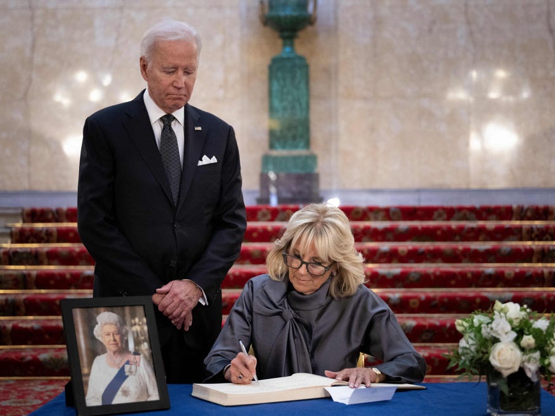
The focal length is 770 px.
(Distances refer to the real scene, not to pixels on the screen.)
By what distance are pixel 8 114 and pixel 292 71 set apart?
10.6ft

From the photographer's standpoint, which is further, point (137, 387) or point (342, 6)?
point (342, 6)

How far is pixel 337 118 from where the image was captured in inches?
350

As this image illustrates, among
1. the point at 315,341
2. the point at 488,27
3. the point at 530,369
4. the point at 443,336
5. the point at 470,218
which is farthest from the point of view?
the point at 488,27

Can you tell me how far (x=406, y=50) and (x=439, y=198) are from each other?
1738 mm

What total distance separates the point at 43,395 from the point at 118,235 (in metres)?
2.69

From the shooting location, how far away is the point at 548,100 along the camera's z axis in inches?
342

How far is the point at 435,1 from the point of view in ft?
28.7

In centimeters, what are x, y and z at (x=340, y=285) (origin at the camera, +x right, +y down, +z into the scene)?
(23, 28, 274)

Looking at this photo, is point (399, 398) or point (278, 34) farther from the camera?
point (278, 34)

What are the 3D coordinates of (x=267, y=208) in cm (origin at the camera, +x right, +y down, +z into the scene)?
(-9, 1, 733)

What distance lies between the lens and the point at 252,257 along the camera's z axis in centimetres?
654

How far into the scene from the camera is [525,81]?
8687 millimetres

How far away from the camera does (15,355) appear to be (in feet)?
17.8

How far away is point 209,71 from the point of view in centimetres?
880

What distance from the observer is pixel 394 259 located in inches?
260

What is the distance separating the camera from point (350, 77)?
8854 mm

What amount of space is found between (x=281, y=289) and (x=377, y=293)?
341cm

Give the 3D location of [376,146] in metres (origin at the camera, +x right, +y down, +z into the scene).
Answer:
(1.15, -0.72, 8.90)

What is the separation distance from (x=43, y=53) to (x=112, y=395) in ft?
24.3

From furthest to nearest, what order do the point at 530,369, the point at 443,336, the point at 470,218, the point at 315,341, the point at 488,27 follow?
the point at 488,27 > the point at 470,218 > the point at 443,336 > the point at 315,341 > the point at 530,369

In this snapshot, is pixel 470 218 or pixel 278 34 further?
pixel 278 34

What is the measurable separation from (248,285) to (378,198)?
243 inches
